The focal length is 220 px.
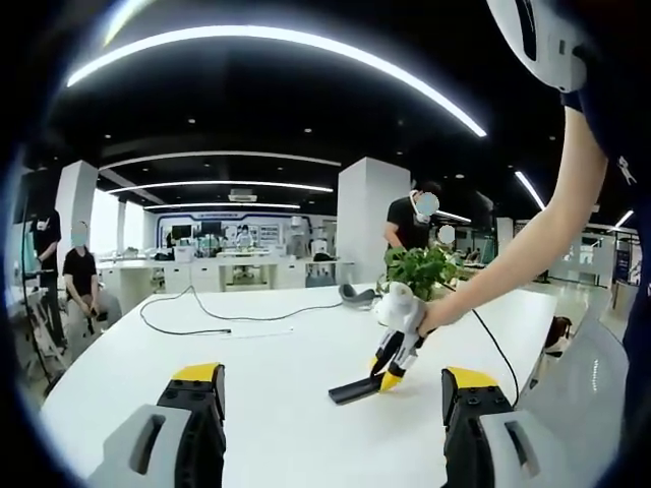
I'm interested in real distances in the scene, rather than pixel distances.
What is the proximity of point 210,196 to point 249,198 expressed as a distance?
1174 millimetres

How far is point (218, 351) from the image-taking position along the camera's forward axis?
0.464m

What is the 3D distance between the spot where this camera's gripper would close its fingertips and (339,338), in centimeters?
51.1

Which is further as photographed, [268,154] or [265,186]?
[265,186]

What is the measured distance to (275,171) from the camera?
165.27 inches

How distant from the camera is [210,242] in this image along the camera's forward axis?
4.682 metres

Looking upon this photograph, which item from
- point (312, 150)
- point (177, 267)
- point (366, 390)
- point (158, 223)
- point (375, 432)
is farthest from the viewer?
point (158, 223)

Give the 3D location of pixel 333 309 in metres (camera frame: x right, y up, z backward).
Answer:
(-0.019, -0.190, -0.883)

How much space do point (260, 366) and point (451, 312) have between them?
1.337 ft

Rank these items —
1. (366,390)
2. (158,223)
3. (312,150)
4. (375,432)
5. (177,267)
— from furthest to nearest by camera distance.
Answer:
(158,223) > (312,150) > (177,267) > (366,390) > (375,432)

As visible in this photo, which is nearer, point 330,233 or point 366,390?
point 366,390

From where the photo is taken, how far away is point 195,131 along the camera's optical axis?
2.126 meters

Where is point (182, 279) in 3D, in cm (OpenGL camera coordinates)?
(-191.2, -18.5, -214.6)

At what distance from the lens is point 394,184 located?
3.445 m

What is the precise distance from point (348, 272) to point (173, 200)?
513.5 cm

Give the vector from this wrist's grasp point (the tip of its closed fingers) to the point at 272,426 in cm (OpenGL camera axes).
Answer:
(-9.9, -20.2, -12.8)

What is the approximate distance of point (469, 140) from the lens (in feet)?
7.337

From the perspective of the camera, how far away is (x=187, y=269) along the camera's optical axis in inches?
85.96

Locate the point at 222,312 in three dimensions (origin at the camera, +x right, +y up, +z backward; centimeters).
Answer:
(-45.7, -19.2, -74.9)

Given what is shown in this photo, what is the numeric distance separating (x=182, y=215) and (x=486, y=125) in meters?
6.632

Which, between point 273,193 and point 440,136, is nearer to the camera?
point 440,136

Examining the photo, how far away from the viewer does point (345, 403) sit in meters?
0.326

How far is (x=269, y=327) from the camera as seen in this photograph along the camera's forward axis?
656 mm

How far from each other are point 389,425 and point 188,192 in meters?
6.140

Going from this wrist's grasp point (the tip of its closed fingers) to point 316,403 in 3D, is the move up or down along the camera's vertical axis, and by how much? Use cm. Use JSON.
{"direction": "down", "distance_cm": 19.6}

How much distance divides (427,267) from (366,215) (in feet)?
8.691

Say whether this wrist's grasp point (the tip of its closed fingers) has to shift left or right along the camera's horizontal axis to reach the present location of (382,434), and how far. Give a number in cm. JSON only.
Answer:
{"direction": "right", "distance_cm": 7.1}
